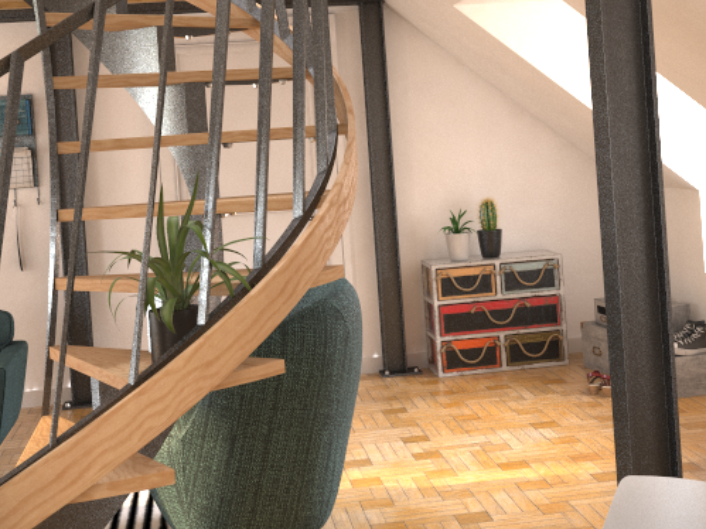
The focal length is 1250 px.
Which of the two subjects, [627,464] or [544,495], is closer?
[627,464]

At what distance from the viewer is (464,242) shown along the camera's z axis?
7.77 metres

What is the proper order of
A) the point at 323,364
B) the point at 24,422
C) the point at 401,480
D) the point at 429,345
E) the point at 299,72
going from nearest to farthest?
the point at 299,72
the point at 323,364
the point at 401,480
the point at 24,422
the point at 429,345

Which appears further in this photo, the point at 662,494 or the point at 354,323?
the point at 354,323

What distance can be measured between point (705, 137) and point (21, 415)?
431 cm

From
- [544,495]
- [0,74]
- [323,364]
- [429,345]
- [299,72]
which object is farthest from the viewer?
[429,345]

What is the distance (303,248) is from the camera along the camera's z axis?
148 inches

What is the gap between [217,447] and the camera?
4.68 m

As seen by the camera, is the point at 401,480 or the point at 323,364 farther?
the point at 401,480

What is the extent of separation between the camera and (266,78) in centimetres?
372

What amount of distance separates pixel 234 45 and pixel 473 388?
8.44 feet

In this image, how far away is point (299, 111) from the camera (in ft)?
12.8

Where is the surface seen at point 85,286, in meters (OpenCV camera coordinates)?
(-0.88, 0.07, 4.21)

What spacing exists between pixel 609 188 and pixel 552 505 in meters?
2.15

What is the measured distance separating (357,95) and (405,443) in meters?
2.59

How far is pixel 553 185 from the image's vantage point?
8159mm

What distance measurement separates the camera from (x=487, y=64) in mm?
7531

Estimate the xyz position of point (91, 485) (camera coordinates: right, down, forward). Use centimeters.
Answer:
(-68, 57, 336)

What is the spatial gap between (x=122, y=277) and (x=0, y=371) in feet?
6.33

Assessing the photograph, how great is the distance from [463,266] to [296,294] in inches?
162

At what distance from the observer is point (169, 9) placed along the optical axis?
11.3 feet

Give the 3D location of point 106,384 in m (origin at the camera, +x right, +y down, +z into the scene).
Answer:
(-0.74, 0.35, 3.85)

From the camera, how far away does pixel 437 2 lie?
6854 mm
